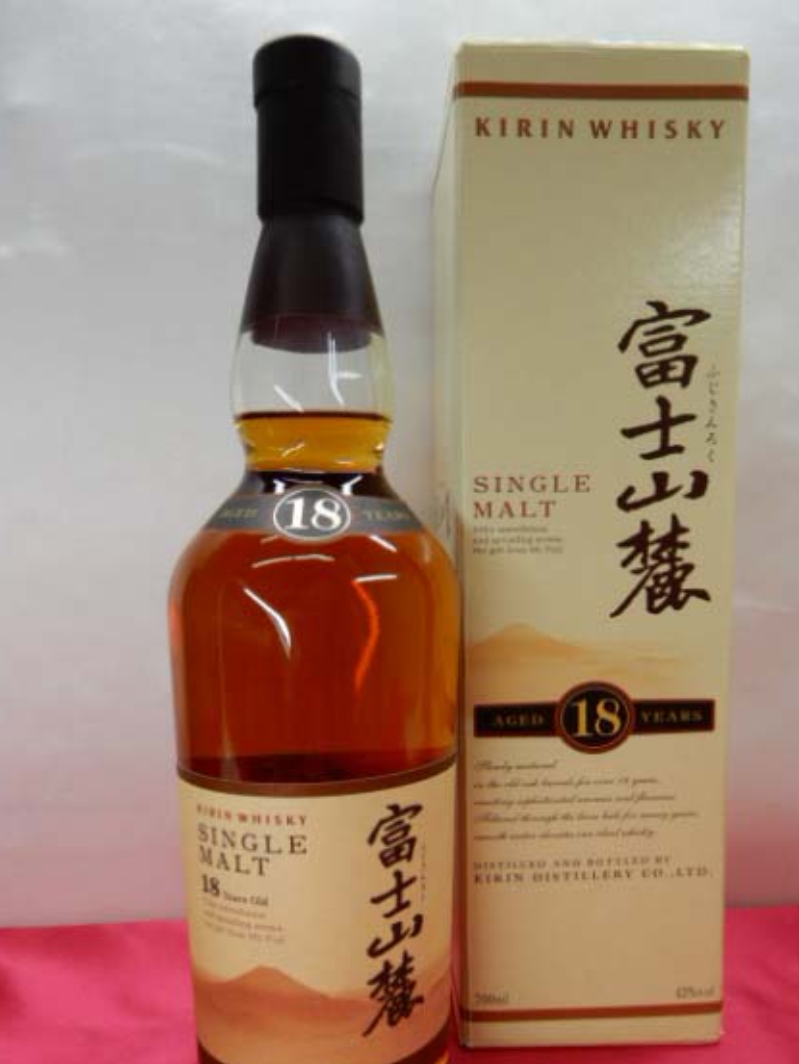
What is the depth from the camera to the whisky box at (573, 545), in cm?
31.1
